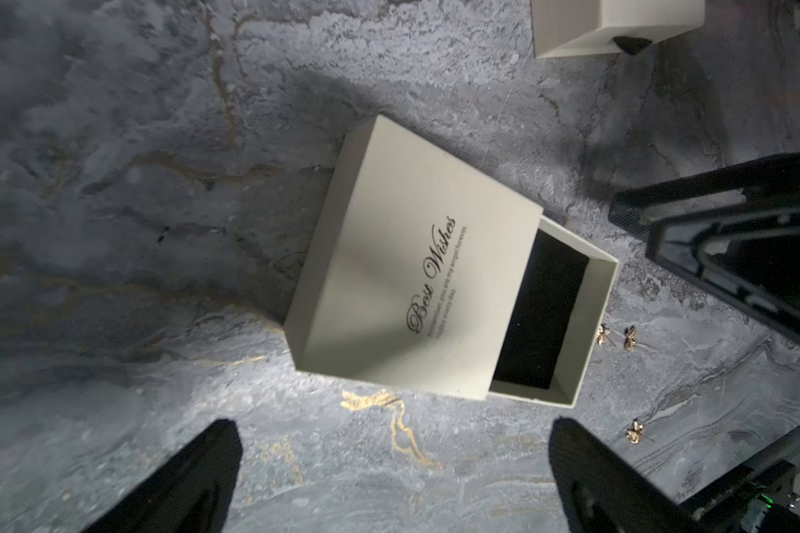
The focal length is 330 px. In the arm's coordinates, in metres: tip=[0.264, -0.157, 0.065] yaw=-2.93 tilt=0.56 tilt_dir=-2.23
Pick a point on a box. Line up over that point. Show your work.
Box: at (451, 294)
Where the gripper would land: (342, 359)
Error right in the image ≈ 0.031 m
Error up in the image ≈ 0.032 m
Image right, in the arm's axes = (cos(yaw), sin(yaw)) = (cos(-2.93), sin(-2.93)) = (-0.978, -0.210)
Image up, in the arm's axes = (-sin(yaw), cos(yaw)) = (0.210, -0.978)
Move = error right × image right + error up × image up = 0.031 × (-0.978, -0.210) + 0.032 × (0.210, -0.978) = (-0.024, -0.038) m
Goal = tip + move = (0.264, -0.157) + (-0.024, -0.038) = (0.240, -0.195) m
Length of the move = √((-0.024)² + (-0.038)²) = 0.045 m
Lined up before moving (within 0.02 m)? 0.045 ≥ 0.02, so no
